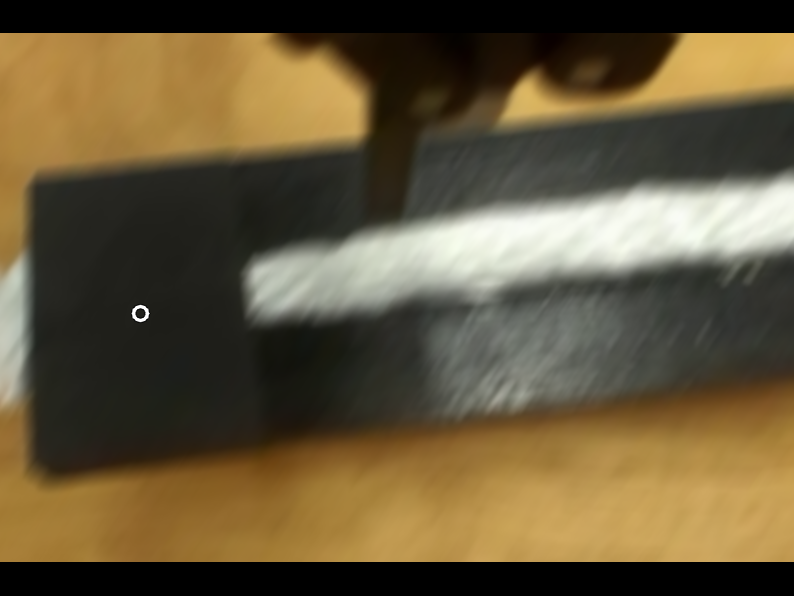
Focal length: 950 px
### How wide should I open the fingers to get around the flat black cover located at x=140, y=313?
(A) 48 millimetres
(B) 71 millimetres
A

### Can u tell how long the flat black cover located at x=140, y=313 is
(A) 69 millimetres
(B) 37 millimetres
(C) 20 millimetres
A

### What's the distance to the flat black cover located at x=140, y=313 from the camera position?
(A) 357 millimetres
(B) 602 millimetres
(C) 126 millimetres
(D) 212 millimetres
D

